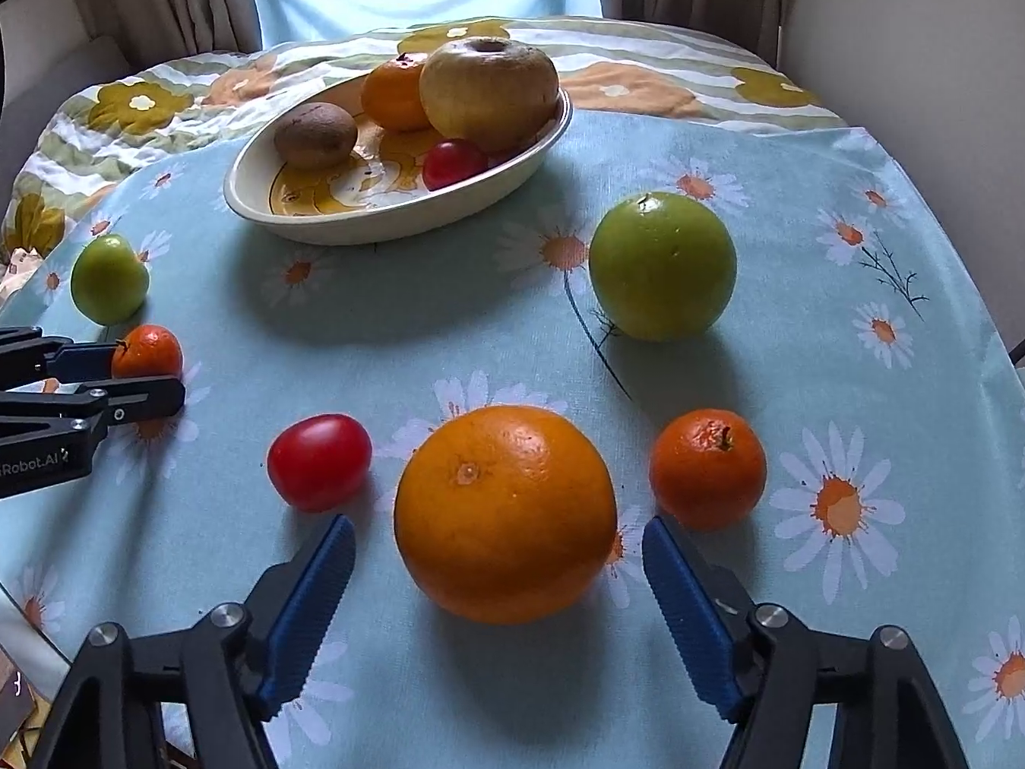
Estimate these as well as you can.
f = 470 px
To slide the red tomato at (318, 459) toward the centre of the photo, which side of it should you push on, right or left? left
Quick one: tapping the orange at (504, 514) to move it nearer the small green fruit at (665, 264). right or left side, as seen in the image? left
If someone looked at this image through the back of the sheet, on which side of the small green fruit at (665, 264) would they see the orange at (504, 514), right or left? right
